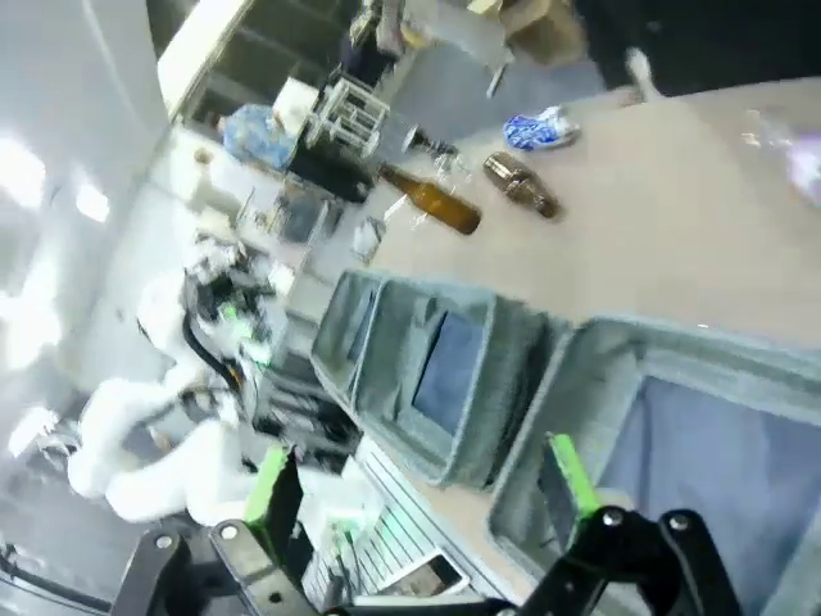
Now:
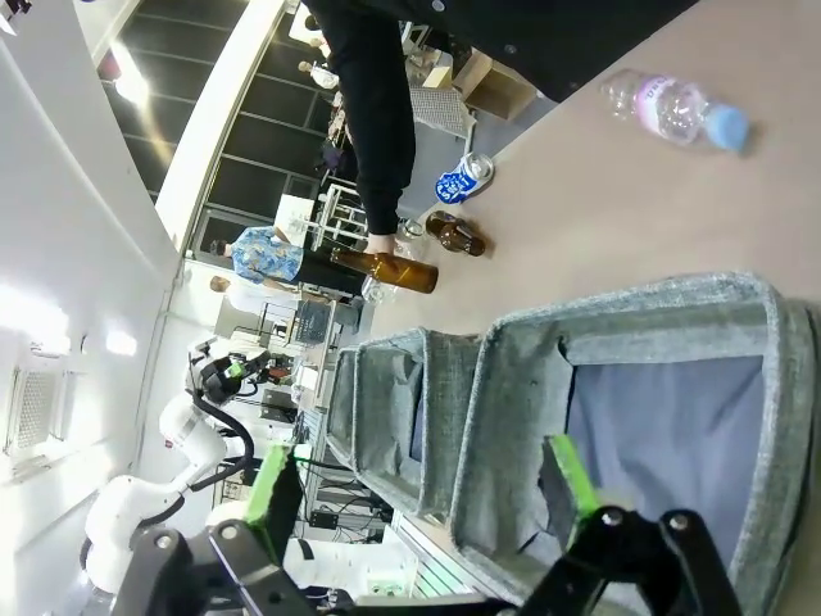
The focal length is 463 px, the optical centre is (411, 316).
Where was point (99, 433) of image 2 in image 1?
[53, 292]
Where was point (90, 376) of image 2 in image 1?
[55, 235]
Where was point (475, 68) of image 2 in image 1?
[528, 8]
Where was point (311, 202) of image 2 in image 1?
[315, 92]
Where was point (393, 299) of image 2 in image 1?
[414, 227]
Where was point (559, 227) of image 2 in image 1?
[652, 225]
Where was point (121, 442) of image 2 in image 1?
[73, 303]
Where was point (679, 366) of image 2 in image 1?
[760, 413]
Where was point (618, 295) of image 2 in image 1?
[756, 350]
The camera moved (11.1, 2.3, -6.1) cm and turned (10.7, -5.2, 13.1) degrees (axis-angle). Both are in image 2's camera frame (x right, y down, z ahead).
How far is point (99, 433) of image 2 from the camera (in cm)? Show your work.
Match in image 1: (53, 292)
Lens distortion: too large to triangulate
Estimated depth: about 361.5 cm
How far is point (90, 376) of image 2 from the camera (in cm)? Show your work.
Match in image 1: (55, 235)
Lens distortion: too large to triangulate
Estimated depth: about 327.5 cm
